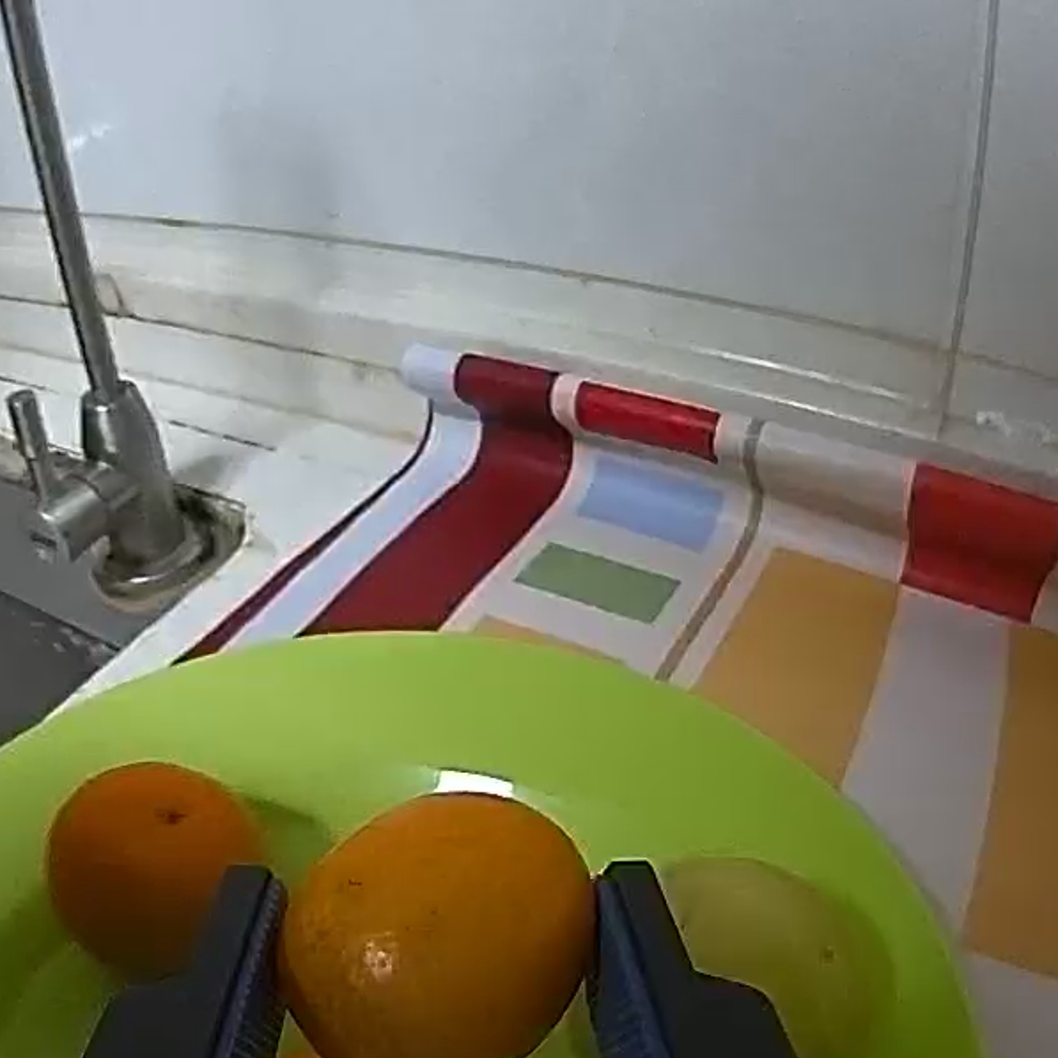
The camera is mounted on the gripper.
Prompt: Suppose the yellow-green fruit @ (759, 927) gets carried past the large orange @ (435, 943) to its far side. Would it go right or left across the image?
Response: Left

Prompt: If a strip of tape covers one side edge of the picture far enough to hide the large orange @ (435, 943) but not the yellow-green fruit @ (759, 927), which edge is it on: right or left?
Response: Left

